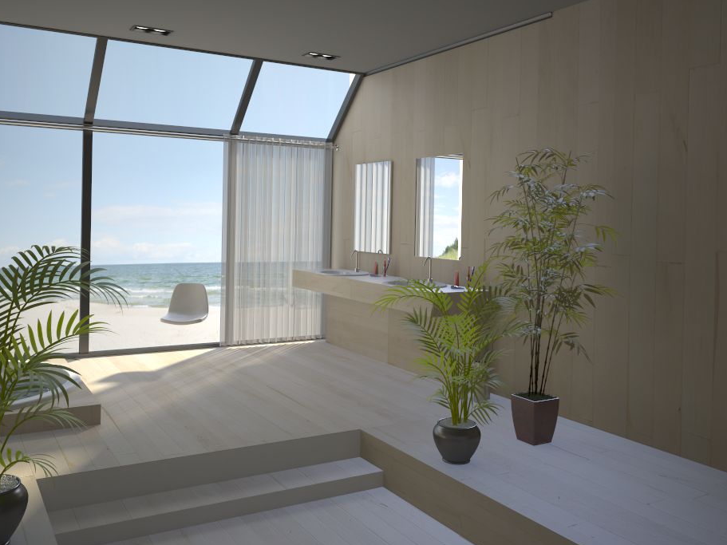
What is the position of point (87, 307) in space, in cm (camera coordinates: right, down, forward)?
(-250, 31, 642)

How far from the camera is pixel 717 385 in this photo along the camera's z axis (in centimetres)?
385

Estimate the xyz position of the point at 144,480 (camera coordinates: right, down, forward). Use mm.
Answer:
(-1150, 1088, 3784)

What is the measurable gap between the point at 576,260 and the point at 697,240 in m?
0.68

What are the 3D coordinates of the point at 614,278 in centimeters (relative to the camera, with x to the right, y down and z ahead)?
(156, 4, 440)

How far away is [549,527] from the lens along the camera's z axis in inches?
122

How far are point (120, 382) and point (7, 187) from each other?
11537 mm

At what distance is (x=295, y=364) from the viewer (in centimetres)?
634

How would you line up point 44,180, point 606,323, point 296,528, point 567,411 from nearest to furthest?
1. point 296,528
2. point 606,323
3. point 567,411
4. point 44,180

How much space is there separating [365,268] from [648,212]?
10.9 feet

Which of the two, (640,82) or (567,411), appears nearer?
(640,82)

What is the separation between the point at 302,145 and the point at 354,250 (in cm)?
129

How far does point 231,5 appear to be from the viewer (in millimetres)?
4747

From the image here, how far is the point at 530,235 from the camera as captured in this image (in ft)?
16.5

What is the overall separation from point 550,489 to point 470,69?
3.34m

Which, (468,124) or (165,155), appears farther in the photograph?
(165,155)

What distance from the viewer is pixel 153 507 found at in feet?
11.9

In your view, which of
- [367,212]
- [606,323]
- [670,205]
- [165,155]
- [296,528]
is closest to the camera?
[296,528]

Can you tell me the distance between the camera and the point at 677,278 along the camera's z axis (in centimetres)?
402

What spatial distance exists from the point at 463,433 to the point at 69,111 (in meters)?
14.5

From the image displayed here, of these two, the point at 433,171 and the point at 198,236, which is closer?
the point at 433,171

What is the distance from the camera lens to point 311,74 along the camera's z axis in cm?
1722

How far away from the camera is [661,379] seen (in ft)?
13.6
